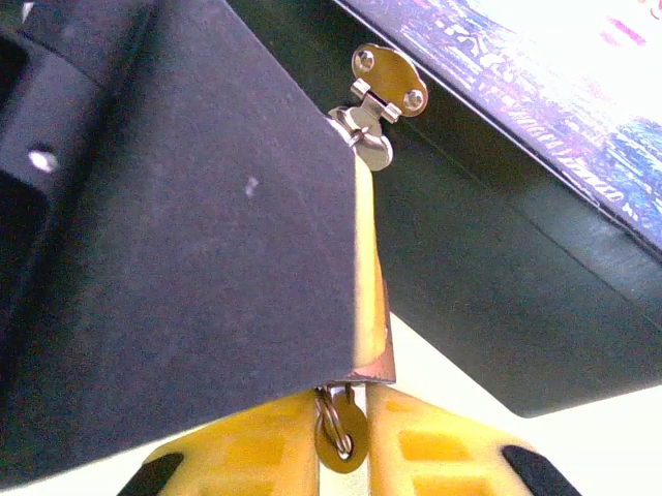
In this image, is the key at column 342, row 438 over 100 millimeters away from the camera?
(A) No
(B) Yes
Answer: A
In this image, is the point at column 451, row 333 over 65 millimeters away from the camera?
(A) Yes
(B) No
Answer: A
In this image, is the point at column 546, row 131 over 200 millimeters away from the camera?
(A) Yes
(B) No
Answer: B
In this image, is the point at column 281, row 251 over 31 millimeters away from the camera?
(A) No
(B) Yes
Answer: B
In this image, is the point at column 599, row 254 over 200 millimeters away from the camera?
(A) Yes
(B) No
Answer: B
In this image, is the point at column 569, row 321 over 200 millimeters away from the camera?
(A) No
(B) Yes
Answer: A
